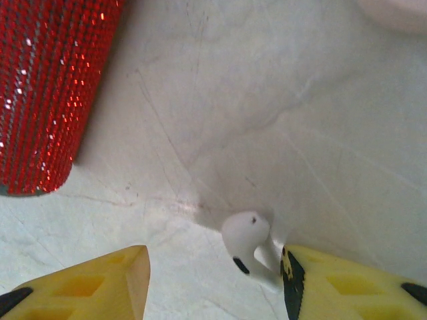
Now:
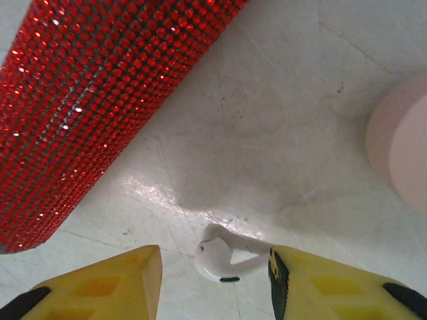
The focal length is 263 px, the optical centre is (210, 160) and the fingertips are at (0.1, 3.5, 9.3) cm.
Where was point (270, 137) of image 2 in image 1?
[242, 31]
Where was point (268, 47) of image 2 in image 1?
out of view
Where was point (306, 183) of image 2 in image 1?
[296, 76]
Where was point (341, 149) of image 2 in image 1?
[328, 17]
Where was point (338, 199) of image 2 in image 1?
[342, 86]
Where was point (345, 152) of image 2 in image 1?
[335, 19]
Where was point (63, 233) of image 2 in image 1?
[77, 198]
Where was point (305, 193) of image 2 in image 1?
[298, 89]
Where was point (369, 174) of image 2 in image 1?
[375, 38]
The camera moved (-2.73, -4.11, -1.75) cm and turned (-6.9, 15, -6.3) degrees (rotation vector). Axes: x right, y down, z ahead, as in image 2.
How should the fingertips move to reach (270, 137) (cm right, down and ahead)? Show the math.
Match in image 1: (242, 31)
Lens distortion: small
Without the rotation = (242, 31) rotated by (6.9, -15, 6.3) degrees = (189, -9)
Parallax in y = -9 - 137 = -146 px
Pixels from centre = -9 - 160 = -169 px
Depth = (focal length · move down - pixels from centre · move ahead) / parallax = (263 · (-4.11) - (-169) · (-1.75)) / (-146) = (-1080.93 - 295.75) / (-146) = -1376.68 / (-146) = 9.4 cm
Right of the camera = (x - centre x) · depth / focal length = (270 - 210) · 9.4 / 263 = 2.1 cm
Down from the camera = (y - centre y) · depth / focal length = (137 - 160) · 9.4 / 263 = -0.8 cm
Offset = (right, down, depth) - fingertips = (2.1, -0.8, 9.4) - (0.1, 3.5, 9.3) = (2.0, -4.3, 0.1) cm
If I closed now, would that point be between the fingertips? no
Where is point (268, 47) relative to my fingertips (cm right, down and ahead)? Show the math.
Match in image 1: out of view, so can't triangulate
Estimated depth ≈ 8.4 cm
Right of the camera = (x - centre x) · depth / focal length = (268 - 210) · 8.4 / 263 = 1.9 cm
Down from the camera = (y - centre y) · depth / focal length = (47 - 160) · 8.4 / 263 = -3.6 cm
Offset = (right, down, depth) - fingertips = (1.9, -3.6, 8.4) - (0.1, 3.5, 9.3) = (1.8, -7.1, -0.9) cm
If I closed now, would that point be between the fingertips? no
